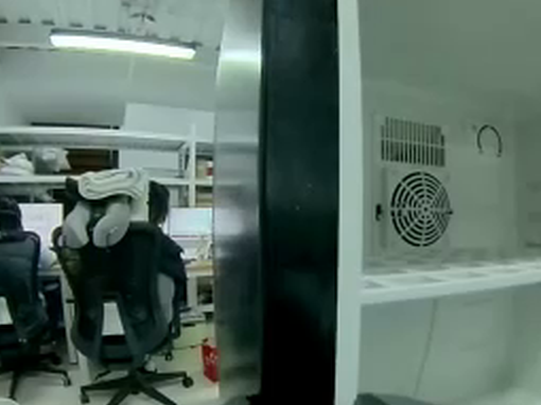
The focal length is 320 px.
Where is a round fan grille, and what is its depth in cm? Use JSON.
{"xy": [423, 210], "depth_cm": 32.9}
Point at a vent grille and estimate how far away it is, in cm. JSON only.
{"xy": [408, 143], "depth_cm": 33.5}
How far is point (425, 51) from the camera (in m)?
0.26
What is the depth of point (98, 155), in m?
3.16
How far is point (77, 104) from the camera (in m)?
3.05
